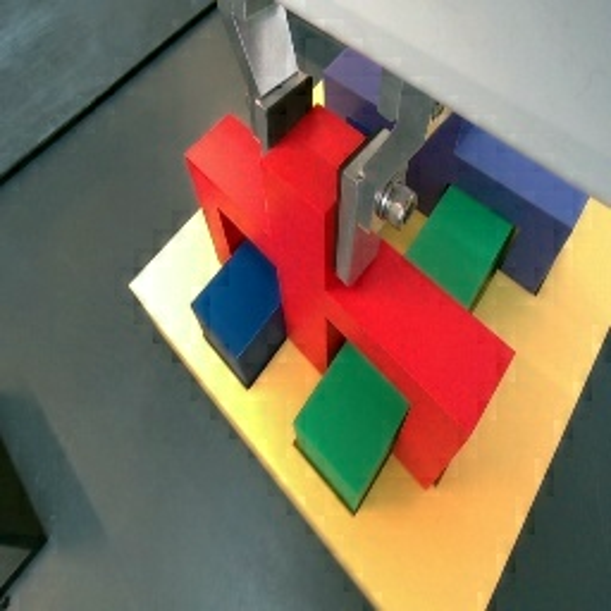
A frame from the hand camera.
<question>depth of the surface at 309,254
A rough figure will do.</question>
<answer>14 centimeters.</answer>
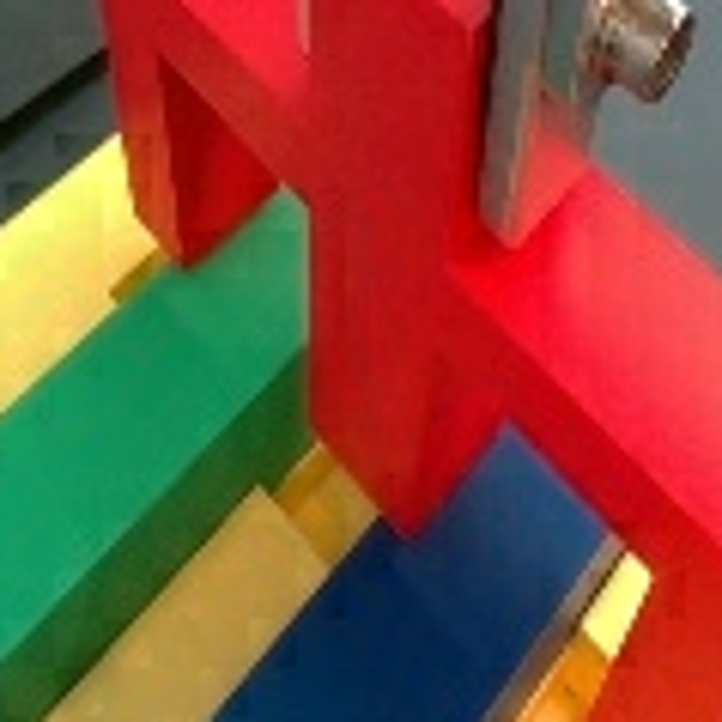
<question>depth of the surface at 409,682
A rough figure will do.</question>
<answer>18 centimeters.</answer>
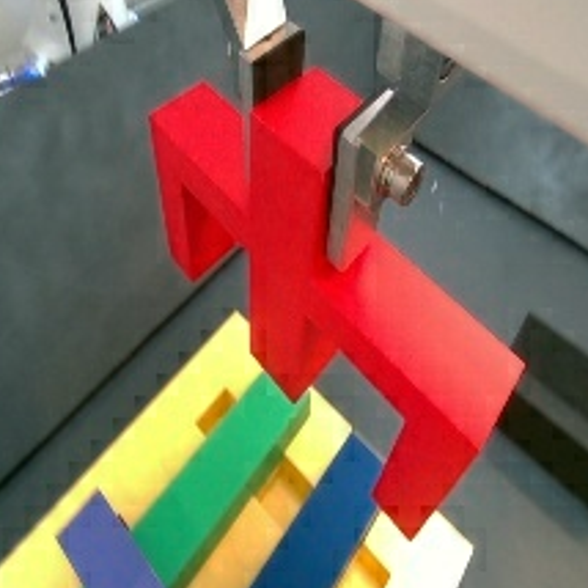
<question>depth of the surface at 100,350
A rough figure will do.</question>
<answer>40 centimeters.</answer>
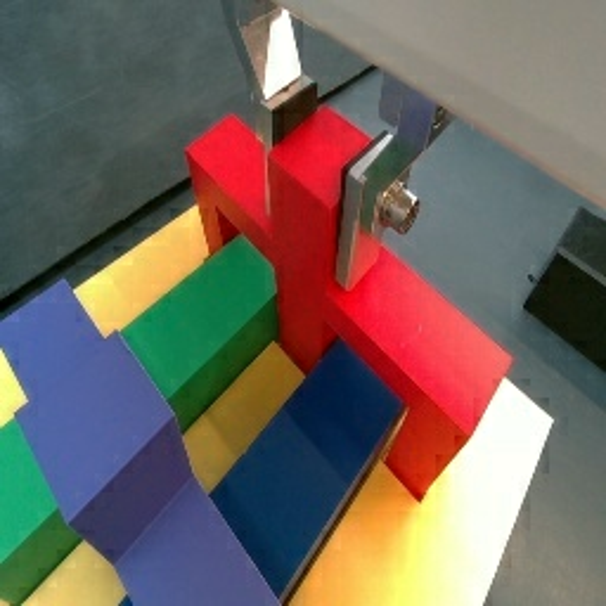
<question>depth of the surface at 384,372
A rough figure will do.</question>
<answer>14 centimeters.</answer>
